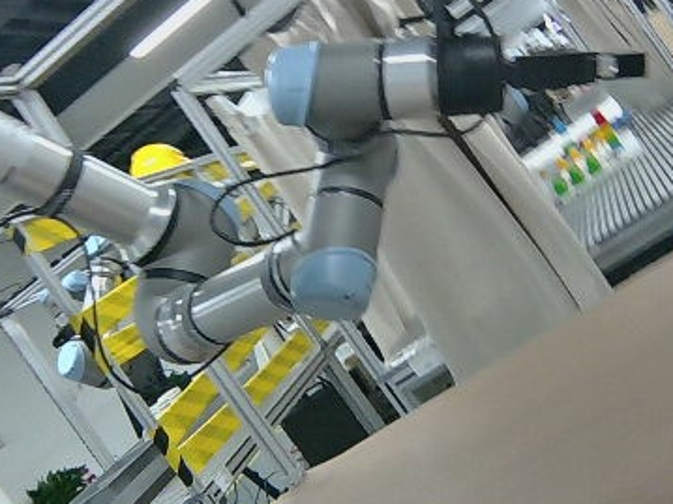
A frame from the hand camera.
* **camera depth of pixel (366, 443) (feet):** 5
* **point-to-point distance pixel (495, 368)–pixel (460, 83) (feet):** 3
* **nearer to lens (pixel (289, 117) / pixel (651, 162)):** pixel (289, 117)
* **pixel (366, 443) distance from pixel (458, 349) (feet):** 2
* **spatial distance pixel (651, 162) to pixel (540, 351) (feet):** 4
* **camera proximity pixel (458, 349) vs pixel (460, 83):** pixel (460, 83)
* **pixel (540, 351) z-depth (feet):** 5
